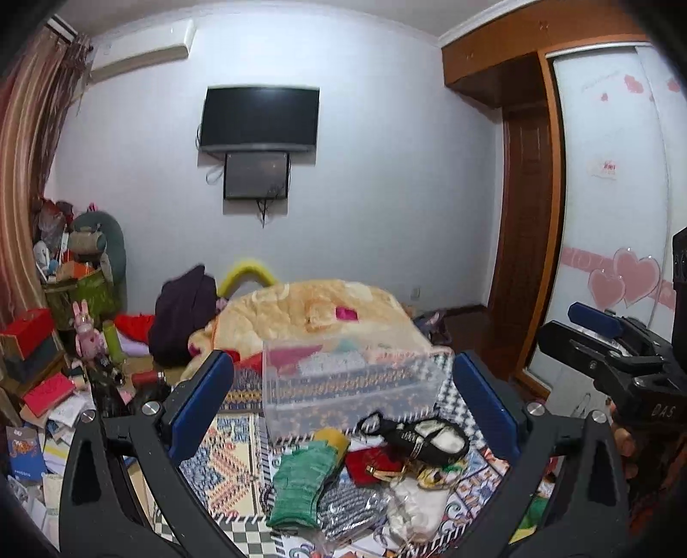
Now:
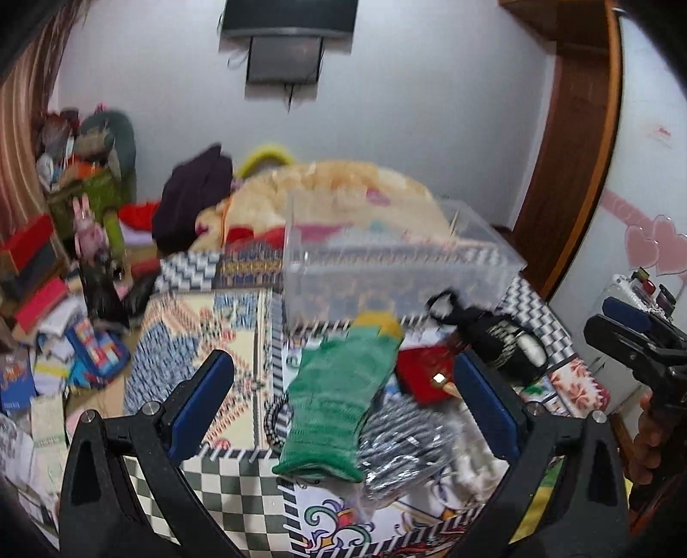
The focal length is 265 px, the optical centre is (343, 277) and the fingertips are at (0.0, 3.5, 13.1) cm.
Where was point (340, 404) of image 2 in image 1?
[302, 486]
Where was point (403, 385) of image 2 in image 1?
[349, 473]
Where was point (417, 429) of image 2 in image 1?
[355, 499]
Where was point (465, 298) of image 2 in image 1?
[401, 408]
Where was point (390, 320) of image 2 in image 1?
[338, 434]
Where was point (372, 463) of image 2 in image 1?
[327, 520]
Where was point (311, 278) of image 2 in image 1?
[283, 411]
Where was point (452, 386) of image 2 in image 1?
[379, 473]
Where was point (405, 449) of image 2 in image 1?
[347, 511]
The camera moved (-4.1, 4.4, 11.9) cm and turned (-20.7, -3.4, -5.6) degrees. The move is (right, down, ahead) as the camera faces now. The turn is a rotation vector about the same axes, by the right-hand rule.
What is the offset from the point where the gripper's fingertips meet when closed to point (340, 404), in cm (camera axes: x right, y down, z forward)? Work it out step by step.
In image 1: (302, 486)
Lens distortion: too large to triangulate
Estimated depth ≈ 14.4 cm
Right of the camera ≈ -0.2 cm
Down from the camera ≈ 7.5 cm
Offset = (right, down, depth) − fingertips = (-0.2, 7.5, 14.4) − (0.0, 3.5, 13.1) = (-0.2, 4.0, 1.3) cm
If I closed now, would that point be between the fingertips? no
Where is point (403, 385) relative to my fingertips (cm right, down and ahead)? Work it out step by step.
In image 1: (349, 473)
Lens distortion: too large to triangulate
Estimated depth ≈ 19.3 cm
Right of the camera ≈ 4.7 cm
Down from the camera ≈ 8.5 cm
Offset = (right, down, depth) − fingertips = (4.7, 8.5, 19.3) − (0.0, 3.5, 13.1) = (4.7, 5.0, 6.2) cm
If I closed now, would that point be between the fingertips? no
